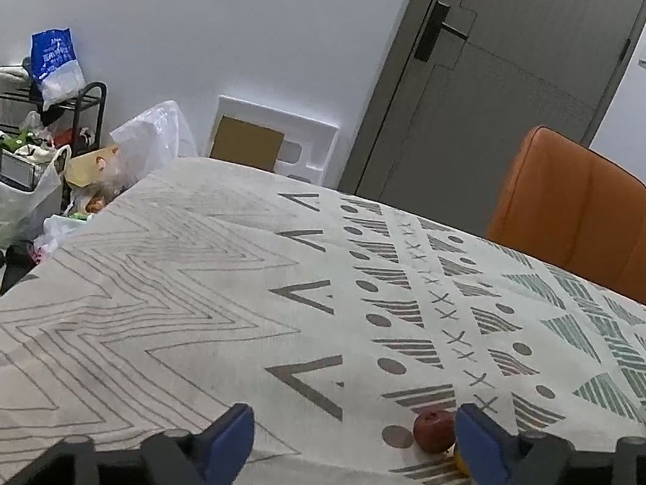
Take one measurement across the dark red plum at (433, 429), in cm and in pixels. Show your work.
True span ≈ 2.4 cm
Endpoints: (433, 408), (433, 454)
Span in pixels = 454 - 408 = 46 px
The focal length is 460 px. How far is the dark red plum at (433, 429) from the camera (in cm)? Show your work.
Depth = focal length · true span / span in pixels = 460 · 2.4 / 46 = 24.0 cm
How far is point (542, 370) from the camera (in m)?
0.328
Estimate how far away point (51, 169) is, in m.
1.172
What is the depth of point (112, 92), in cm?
141.0
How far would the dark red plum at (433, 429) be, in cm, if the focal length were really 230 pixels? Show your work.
Depth = focal length · true span / span in pixels = 230 · 2.4 / 46 = 12.0 cm
